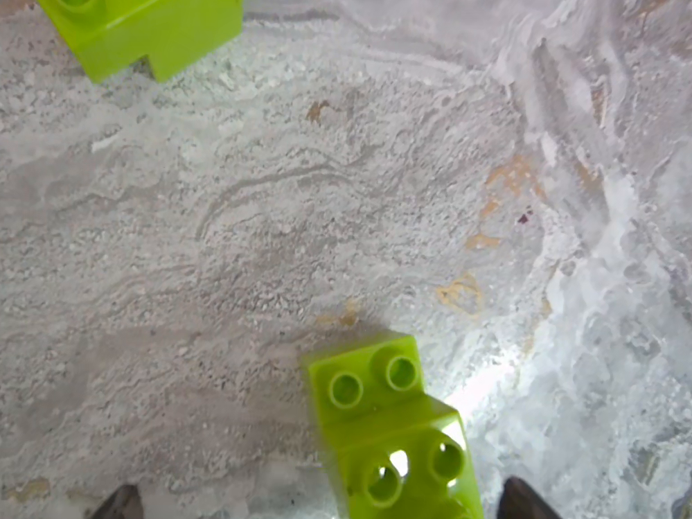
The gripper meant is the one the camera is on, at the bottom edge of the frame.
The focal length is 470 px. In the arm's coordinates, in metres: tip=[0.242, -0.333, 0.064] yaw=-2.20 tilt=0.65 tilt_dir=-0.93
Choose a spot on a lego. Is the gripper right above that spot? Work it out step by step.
Lego: pixel (395, 438)
Going straight down, the gripper lands at: (288, 439)
Offset right in the image ≈ 0.021 m
Offset up in the image ≈ 0.008 m
Image right, in the arm's axes = (cos(yaw), sin(yaw)) = (cos(-2.20), sin(-2.20)) = (-0.589, -0.808)
Image up, in the arm's axes = (-sin(yaw), cos(yaw)) = (0.808, -0.589)
Move = offset right × image right + offset up × image up = 0.021 × (-0.589, -0.808) + 0.008 × (0.808, -0.589) = (-0.006, -0.022) m
Goal = tip + move = (0.242, -0.333) + (-0.006, -0.022) = (0.236, -0.355) m
Distance to move = √((-0.006)² + (-0.022)²) = 0.023 m
Lined up (within 0.02 m)? 0.023 ≥ 0.02, so no
